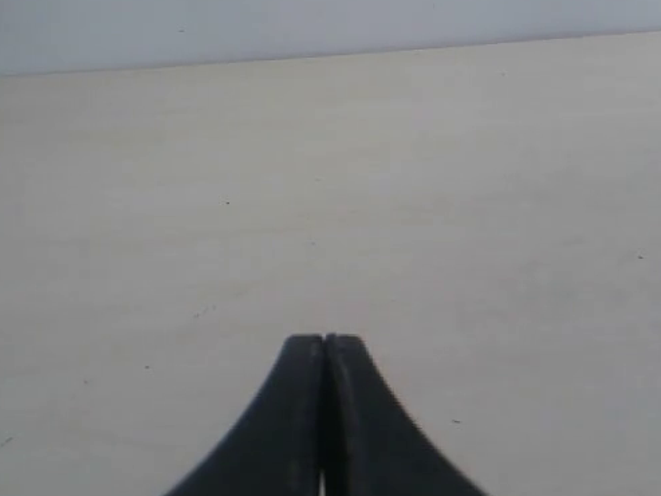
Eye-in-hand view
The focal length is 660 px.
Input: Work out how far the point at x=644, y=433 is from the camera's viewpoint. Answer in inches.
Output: About 12.4 in.
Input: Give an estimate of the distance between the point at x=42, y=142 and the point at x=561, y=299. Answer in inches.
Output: About 16.4 in.
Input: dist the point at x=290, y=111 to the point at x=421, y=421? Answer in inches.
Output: About 13.0 in.
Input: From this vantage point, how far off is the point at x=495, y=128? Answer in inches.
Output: About 21.5 in.
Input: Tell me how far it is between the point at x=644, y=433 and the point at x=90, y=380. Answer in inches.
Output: About 10.6 in.
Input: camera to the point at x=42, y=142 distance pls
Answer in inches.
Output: About 21.2 in.
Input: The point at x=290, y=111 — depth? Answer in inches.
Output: About 22.5 in.
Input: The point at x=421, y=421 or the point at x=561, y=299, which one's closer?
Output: The point at x=421, y=421.
